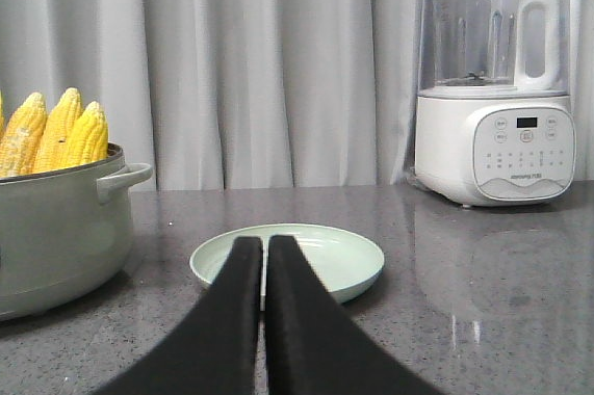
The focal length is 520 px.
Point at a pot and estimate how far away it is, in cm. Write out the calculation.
Location: (24, 244)
Edge pixels: (27, 176), (56, 305)
Apparent span = √((56 - 27)² + (305 - 176)²) = 132 px
Actual span ≈ 11.9 cm
Distance from the camera = focal length · actual span / apparent span = 520 · 11.9 / 132 = 46.9 cm
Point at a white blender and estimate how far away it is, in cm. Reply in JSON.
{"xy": [496, 145], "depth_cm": 72.3}
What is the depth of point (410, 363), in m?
0.39
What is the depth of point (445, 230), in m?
0.68
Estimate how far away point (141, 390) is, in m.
0.06
